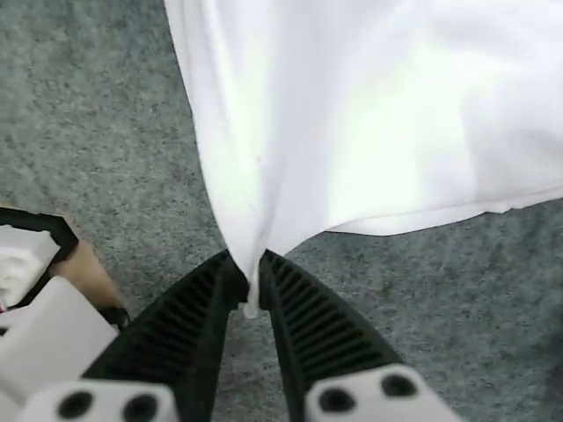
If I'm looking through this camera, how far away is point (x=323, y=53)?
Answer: 0.132 meters
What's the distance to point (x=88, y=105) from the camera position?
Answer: 0.145 meters
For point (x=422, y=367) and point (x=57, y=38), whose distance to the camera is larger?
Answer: point (x=422, y=367)
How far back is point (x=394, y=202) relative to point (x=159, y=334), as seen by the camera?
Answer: 0.057 meters
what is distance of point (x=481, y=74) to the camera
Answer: 0.135 meters
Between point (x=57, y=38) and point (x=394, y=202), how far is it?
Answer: 0.131 meters
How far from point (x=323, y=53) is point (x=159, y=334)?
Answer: 0.099 meters
